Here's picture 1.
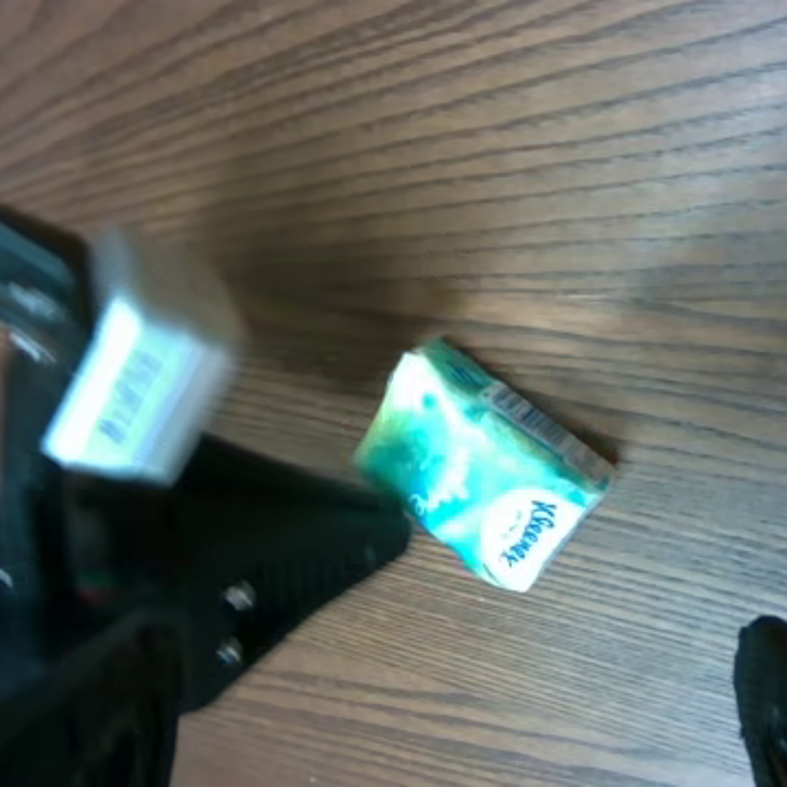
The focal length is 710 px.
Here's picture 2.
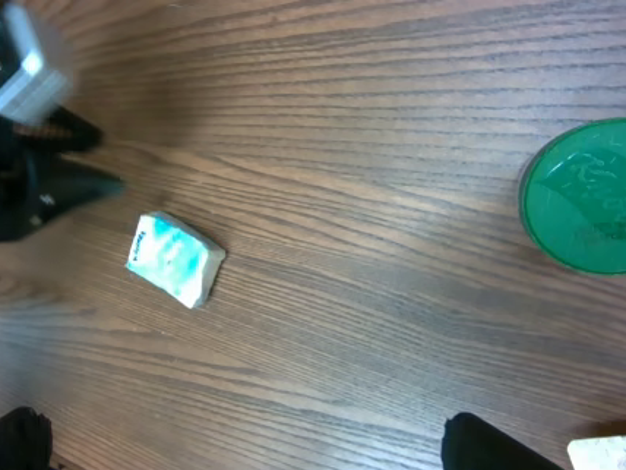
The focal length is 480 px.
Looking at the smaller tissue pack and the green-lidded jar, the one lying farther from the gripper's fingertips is the smaller tissue pack.
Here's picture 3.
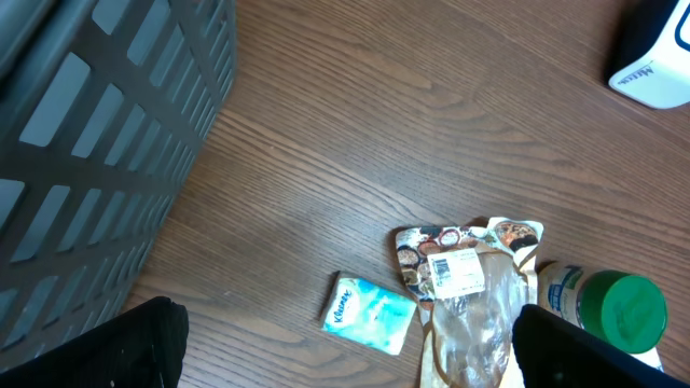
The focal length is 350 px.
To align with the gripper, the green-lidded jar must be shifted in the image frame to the left.
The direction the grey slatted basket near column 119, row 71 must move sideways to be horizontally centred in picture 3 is right.
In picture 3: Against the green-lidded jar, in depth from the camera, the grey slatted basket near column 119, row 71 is closer.
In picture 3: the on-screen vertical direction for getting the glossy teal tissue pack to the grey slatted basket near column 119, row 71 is up
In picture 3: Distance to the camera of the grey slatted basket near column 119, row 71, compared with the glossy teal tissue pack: closer.
